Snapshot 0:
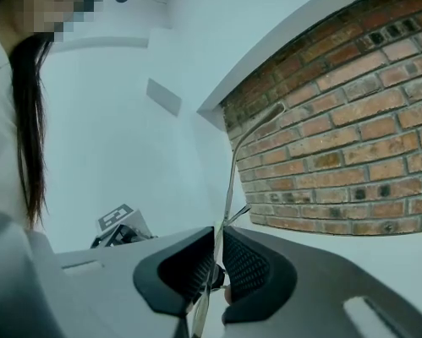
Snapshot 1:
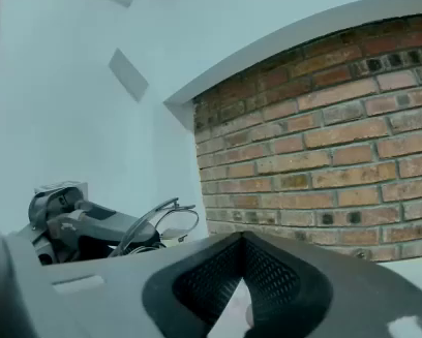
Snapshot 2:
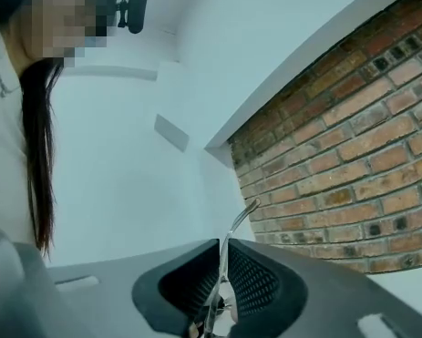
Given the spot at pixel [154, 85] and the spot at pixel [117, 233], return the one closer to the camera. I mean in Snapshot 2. Between the spot at pixel [154, 85] and the spot at pixel [117, 233], the one more in the foreground is the spot at pixel [117, 233].
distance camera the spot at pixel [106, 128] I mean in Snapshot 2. The scene depth at the spot at pixel [106, 128] is 64.4 centimeters.
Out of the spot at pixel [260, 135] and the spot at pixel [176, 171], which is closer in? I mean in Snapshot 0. Comparing the spot at pixel [260, 135] with the spot at pixel [176, 171], the nearer to the camera is the spot at pixel [260, 135].
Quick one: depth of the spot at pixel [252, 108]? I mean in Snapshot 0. The depth of the spot at pixel [252, 108] is 51.6 centimeters.
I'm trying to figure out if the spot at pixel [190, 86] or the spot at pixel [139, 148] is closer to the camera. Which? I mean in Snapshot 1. Looking at the spot at pixel [190, 86] and the spot at pixel [139, 148], what sits nearer the lens is the spot at pixel [190, 86].
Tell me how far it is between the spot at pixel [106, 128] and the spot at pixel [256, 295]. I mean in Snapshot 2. The Euclidean distance from the spot at pixel [106, 128] to the spot at pixel [256, 295] measures 88.1 centimeters.
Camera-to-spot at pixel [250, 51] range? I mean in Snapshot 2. The estimated depth of the spot at pixel [250, 51] from the camera is 38.1 centimeters.
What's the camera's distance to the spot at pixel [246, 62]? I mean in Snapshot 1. The image puts the spot at pixel [246, 62] at a depth of 43.1 centimeters.
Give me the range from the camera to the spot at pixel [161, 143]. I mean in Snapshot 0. The spot at pixel [161, 143] is at a depth of 60.9 centimeters.
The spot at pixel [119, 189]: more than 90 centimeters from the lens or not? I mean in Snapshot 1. Nope
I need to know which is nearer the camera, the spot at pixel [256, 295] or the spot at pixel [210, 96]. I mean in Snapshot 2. Looking at the spot at pixel [256, 295] and the spot at pixel [210, 96], the camera sits closer to the spot at pixel [256, 295].
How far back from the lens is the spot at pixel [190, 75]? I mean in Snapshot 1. The spot at pixel [190, 75] lies at roughly 50.8 centimeters from the camera.
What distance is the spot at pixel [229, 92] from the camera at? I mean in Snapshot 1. The distance between the lens and the spot at pixel [229, 92] is 58.1 centimeters.
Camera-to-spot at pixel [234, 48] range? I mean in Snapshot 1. The spot at pixel [234, 48] lies at roughly 37.6 centimeters from the camera.
